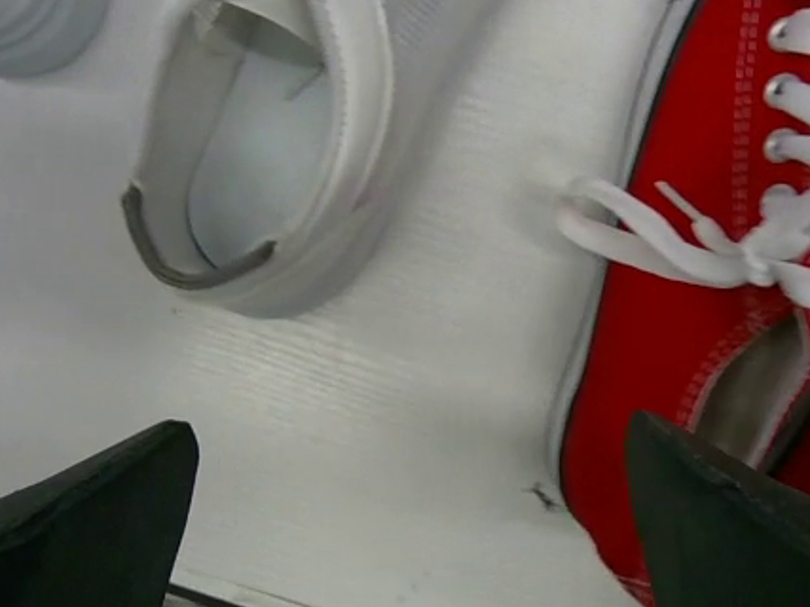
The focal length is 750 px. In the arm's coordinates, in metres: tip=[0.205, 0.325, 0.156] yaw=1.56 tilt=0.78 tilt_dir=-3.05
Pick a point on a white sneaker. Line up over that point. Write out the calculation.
White sneaker: at (327, 2)
Going straight down, the gripper lands at: (457, 358)
Error right in the image ≈ -0.026 m
Error up in the image ≈ 0.100 m
Image right, in the arm's axes = (cos(yaw), sin(yaw)) = (cos(1.56), sin(1.56)) = (0.011, 1.000)
Image up, in the arm's axes = (-sin(yaw), cos(yaw)) = (-1.000, 0.011)
Move = error right × image right + error up × image up = -0.026 × (0.011, 1.000) + 0.100 × (-1.000, 0.011) = (-0.100, -0.025) m
Target = tip + move = (0.205, 0.325) + (-0.100, -0.025) = (0.105, 0.300) m
Length of the move = √((-0.100)² + (-0.025)²) = 0.103 m
Lined up to begin with (within 0.02 m)? 0.103 ≥ 0.02, so no
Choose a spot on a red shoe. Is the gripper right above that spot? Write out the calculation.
Red shoe: at (795, 114)
Going straight down, the gripper lands at: (457, 358)
Error right in the image ≈ 0.096 m
Error up in the image ≈ 0.074 m
Image right, in the arm's axes = (cos(yaw), sin(yaw)) = (cos(1.56), sin(1.56)) = (0.011, 1.000)
Image up, in the arm's axes = (-sin(yaw), cos(yaw)) = (-1.000, 0.011)
Move = error right × image right + error up × image up = 0.096 × (0.011, 1.000) + 0.074 × (-1.000, 0.011) = (-0.073, 0.097) m
Target = tip + move = (0.205, 0.325) + (-0.073, 0.097) = (0.132, 0.422) m
Length of the move = √((-0.073)² + 0.097²) = 0.121 m
Lined up (within 0.02 m)? 0.121 ≥ 0.02, so no
